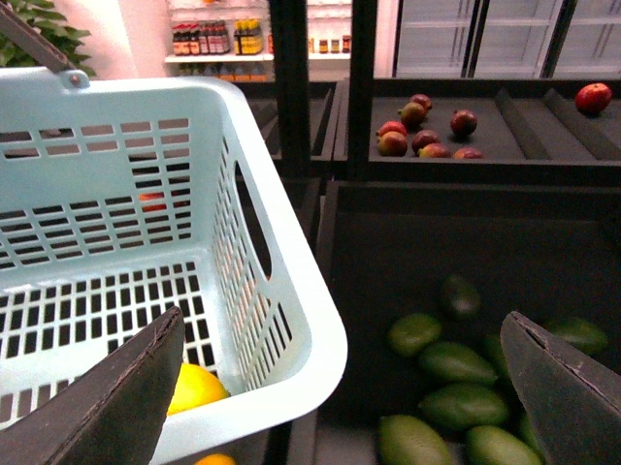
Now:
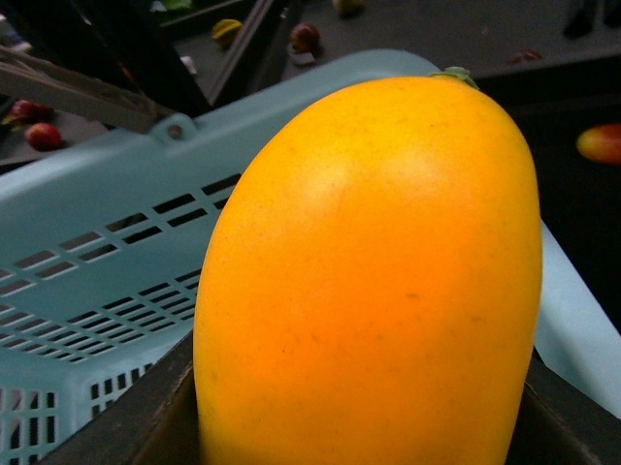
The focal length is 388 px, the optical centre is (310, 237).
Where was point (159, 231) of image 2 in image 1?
[36, 154]
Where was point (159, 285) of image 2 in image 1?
[17, 212]
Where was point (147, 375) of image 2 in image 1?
on the gripper
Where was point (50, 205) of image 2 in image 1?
out of view
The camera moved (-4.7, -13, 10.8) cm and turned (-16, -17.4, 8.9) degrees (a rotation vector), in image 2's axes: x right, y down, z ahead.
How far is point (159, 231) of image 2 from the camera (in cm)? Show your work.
Match in image 1: (36, 154)
Lens distortion: small
Corrected for the turn = (36, 154) rotated by (16, 17.4, -8.9) degrees = (155, 87)
Disparity in y = 87 − 231 = -144 px
Pixels from centre = 87 − 237 = -150 px
Depth = (focal length × move down − pixels from centre × move ahead) / disparity = (388 × (-13) − (-150) × 10.8) / (-144) = (-5044 − (-1620)) / (-144) = -3424 / (-144) = 23.8 cm
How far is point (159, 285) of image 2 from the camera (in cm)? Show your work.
Match in image 1: (17, 212)
Lens distortion: small
Corrected for the turn = (17, 212) rotated by (16, 17.4, -8.9) degrees = (156, 144)
Disparity in y = 144 − 285 = -141 px
Pixels from centre = 144 − 237 = -93 px
Depth = (focal length × move down − pixels from centre × move ahead) / disparity = (388 × (-13) − (-93) × 10.8) / (-141) = (-5044 − (-1004.4)) / (-141) = -4039.6 / (-141) = 28.6 cm
